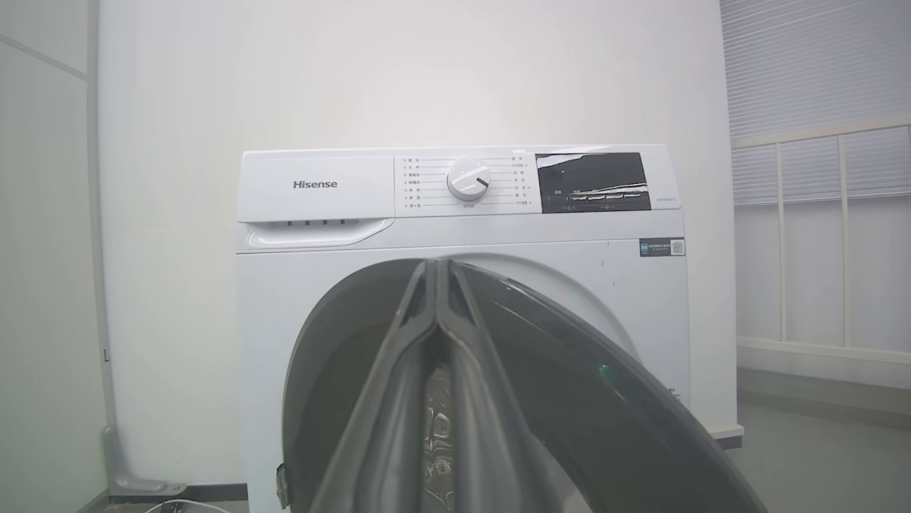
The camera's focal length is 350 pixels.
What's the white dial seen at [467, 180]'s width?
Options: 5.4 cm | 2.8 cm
5.4 cm
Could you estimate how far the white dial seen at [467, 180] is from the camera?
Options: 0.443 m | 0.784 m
0.443 m
